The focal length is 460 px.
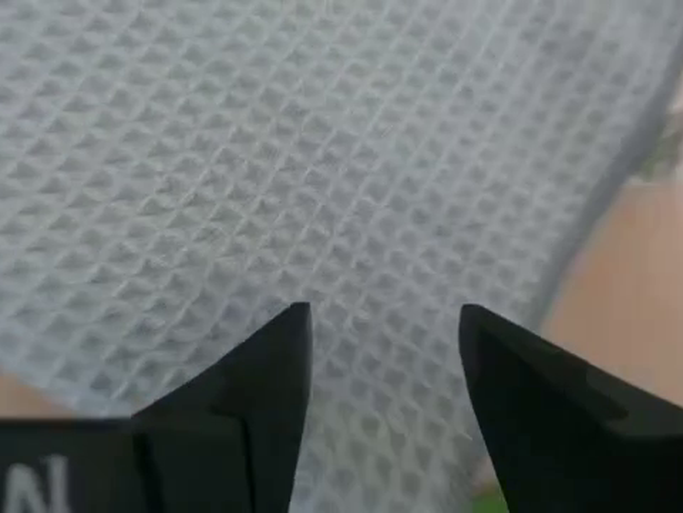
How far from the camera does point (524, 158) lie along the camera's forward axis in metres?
0.14

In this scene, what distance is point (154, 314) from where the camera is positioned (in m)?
0.11

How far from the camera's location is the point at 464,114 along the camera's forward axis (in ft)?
0.45

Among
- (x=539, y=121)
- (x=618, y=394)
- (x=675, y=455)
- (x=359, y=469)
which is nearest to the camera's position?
(x=675, y=455)

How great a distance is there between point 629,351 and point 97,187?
0.16m

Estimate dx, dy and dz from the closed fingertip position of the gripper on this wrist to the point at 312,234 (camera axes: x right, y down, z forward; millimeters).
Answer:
(-17, -24, 15)

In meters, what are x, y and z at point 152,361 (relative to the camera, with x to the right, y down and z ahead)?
(-0.046, 0.025, 0.111)

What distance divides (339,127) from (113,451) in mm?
107

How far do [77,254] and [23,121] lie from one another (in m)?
0.04

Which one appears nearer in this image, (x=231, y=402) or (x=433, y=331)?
(x=231, y=402)

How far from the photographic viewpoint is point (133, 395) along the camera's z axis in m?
0.11

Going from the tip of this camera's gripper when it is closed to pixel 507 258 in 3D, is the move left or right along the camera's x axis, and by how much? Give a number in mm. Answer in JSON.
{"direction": "right", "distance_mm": 39}

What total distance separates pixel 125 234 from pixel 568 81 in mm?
139

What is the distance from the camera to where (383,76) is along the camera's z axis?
0.438ft

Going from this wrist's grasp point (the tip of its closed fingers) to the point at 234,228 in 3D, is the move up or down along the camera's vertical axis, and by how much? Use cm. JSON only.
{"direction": "up", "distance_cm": 2.5}

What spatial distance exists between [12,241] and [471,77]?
131 millimetres

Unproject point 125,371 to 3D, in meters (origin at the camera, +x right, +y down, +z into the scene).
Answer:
(-0.051, 0.027, 0.110)

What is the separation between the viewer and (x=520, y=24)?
0.478 feet

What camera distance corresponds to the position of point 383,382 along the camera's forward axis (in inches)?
4.86

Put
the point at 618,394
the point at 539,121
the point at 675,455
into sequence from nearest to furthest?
the point at 675,455
the point at 618,394
the point at 539,121

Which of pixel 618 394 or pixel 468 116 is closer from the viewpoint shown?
pixel 618 394

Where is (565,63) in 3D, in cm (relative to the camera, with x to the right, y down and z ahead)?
(7.2, -6.2, 14.8)

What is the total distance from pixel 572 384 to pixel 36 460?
0.217ft

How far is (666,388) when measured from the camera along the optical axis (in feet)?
0.47

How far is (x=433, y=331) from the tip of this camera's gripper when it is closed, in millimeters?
25

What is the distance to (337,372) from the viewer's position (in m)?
0.12
